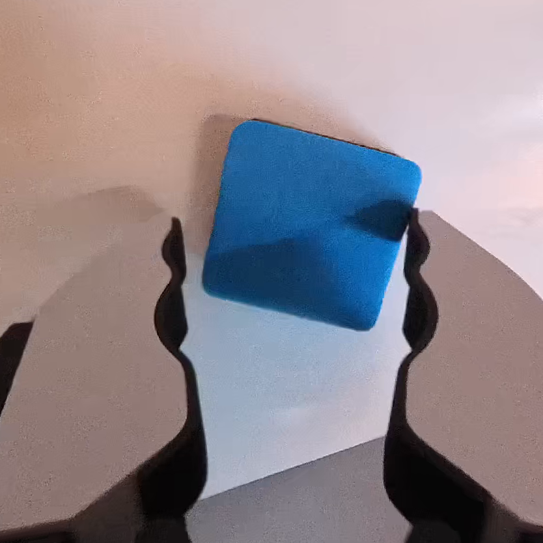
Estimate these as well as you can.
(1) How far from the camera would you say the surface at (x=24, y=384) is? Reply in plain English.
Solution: I'd say 8.2 cm.
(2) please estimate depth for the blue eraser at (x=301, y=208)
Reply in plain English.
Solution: 13.8 cm or so.
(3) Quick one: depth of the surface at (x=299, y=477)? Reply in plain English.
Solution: Around 19.3 cm.
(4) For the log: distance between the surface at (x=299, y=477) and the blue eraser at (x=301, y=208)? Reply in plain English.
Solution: Straight line: 10.6 cm.
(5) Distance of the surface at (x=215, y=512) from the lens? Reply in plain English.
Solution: That's 20.1 cm.
